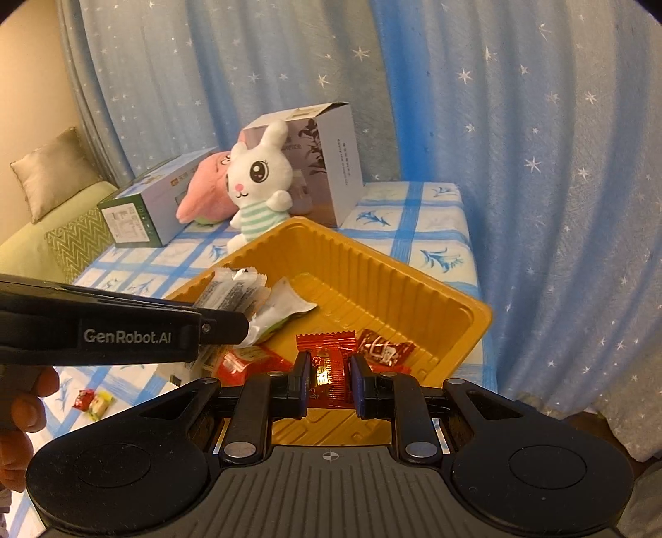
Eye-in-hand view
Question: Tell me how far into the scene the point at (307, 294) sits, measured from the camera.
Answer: roughly 37.4 cm

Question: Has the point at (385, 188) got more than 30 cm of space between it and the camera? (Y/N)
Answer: Y

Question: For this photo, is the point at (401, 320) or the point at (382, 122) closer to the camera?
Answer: the point at (401, 320)

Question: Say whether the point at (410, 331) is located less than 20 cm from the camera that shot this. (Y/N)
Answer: N

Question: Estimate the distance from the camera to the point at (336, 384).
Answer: roughly 13.5 cm

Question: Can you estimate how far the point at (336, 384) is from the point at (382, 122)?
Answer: roughly 55.6 cm

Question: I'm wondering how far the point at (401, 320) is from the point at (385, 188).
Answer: roughly 36.4 cm

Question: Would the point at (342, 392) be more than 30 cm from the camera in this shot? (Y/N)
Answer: N

